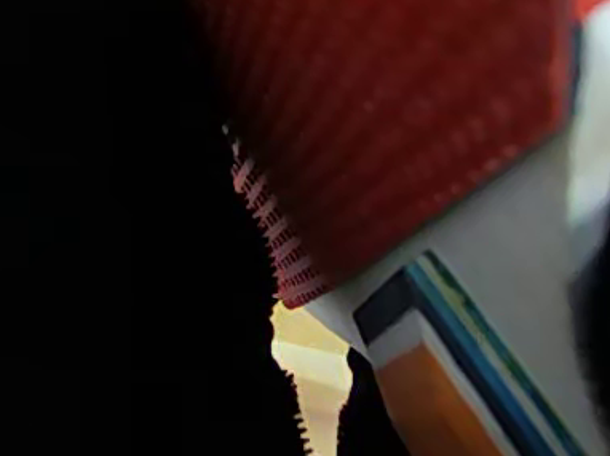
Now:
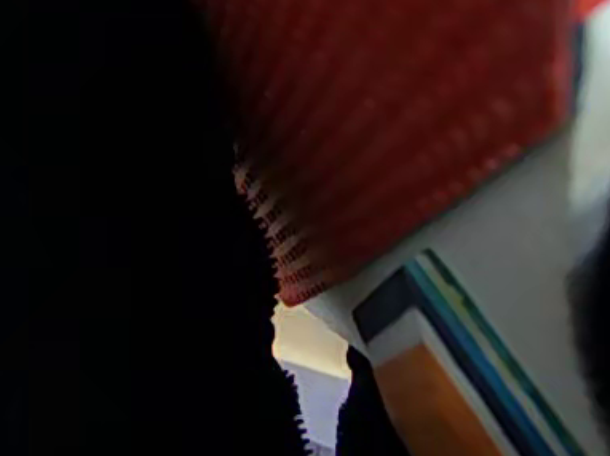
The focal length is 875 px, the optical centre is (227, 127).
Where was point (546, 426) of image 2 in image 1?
on the gripper
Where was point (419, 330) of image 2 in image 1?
on the gripper
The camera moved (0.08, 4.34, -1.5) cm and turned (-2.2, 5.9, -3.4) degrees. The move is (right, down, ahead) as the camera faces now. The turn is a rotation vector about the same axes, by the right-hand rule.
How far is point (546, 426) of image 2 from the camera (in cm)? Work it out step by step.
Same point in image 1: it moves with the camera, so can't triangulate
Depth by eye ≈ 8.1 cm
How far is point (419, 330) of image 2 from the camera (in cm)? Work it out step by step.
Same point in image 1: it moves with the camera, so can't triangulate
Depth by eye ≈ 9.0 cm
